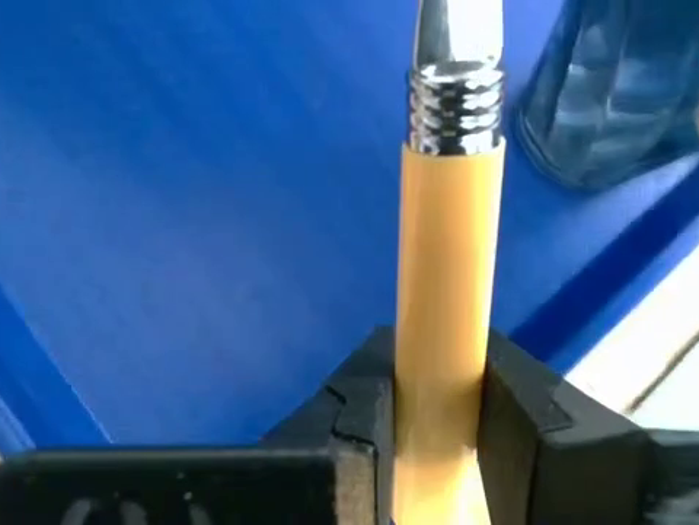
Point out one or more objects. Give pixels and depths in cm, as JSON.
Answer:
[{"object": "cup", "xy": [632, 80], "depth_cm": 15.3}, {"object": "spoon", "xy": [452, 219], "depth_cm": 7.0}]

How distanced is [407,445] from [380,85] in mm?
180

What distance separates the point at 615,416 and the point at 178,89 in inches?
8.49

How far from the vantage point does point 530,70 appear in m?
0.22

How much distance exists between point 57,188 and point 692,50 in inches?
9.30

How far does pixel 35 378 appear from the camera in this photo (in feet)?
0.61

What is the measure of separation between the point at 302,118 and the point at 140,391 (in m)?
0.13

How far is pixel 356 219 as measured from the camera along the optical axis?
0.675 feet

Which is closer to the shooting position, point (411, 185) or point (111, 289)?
point (411, 185)

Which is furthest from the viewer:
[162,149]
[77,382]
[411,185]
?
[162,149]

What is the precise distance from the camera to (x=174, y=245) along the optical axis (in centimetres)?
20.1

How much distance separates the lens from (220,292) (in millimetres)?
197

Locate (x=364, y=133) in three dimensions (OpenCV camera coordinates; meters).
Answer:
(0.007, -0.059, 0.215)

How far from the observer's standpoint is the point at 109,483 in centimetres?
3.6

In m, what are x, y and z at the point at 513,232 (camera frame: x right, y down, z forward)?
(0.074, -0.013, 0.206)

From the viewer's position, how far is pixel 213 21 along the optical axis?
22.5 centimetres

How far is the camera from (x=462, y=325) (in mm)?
75
